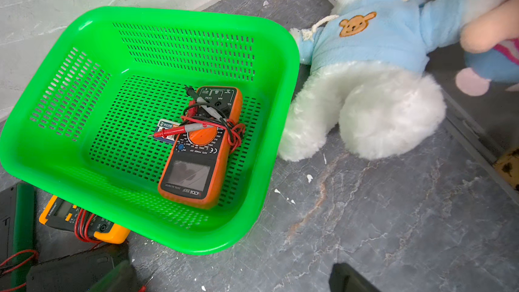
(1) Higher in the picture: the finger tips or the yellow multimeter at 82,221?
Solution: the yellow multimeter at 82,221
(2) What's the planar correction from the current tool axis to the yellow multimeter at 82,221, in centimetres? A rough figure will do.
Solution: 20 to the left; 10 down
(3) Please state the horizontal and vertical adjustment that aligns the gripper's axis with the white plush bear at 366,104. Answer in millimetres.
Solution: 104 to the right; 48 up
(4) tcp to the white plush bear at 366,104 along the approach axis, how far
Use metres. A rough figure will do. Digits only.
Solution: 0.10
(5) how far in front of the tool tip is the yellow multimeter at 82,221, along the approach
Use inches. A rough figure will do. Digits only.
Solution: 5
